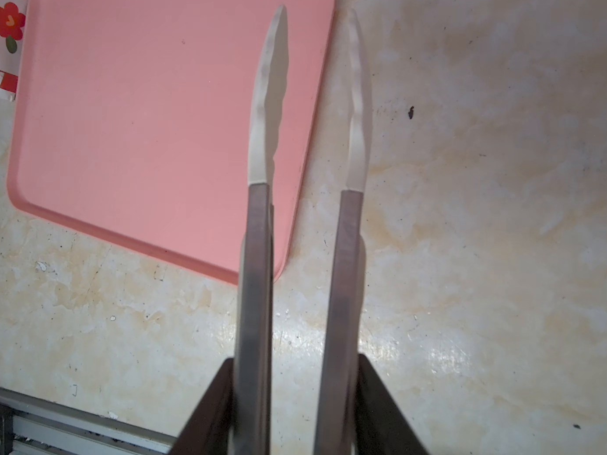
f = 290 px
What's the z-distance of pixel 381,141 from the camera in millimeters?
238
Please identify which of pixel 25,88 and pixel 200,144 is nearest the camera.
pixel 200,144
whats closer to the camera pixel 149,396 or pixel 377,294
pixel 377,294
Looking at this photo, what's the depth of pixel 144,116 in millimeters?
297
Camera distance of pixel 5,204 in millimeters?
370
